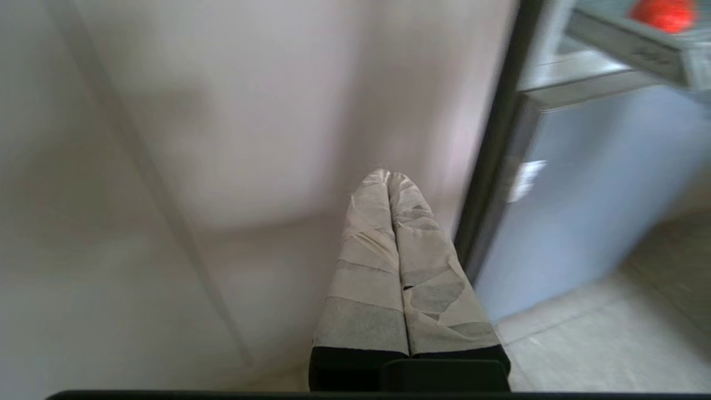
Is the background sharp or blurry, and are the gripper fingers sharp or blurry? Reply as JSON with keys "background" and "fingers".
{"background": "blurry", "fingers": "sharp"}

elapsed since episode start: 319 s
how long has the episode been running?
The episode has been running for 319 s.

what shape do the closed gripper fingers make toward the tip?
Tapered, with a rounded tip

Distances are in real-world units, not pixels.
what is distance between the spot at [660, 78] and the spot at [681, 236]
I'd say 1279 millimetres.

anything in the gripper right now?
No, the fingers are closed together with nothing visible between them.

Which is the more faraway one, the spot at [660, 78] or the spot at [681, 236]?
That would be the spot at [681, 236].

Which is further off, the spot at [275, 298] or the spot at [271, 374]?
The spot at [271, 374] is the farther one.

Is it the spot at [226, 246] or the cabinet at [222, 139] that's closer to the camera?
The cabinet at [222, 139] is the nearer one.

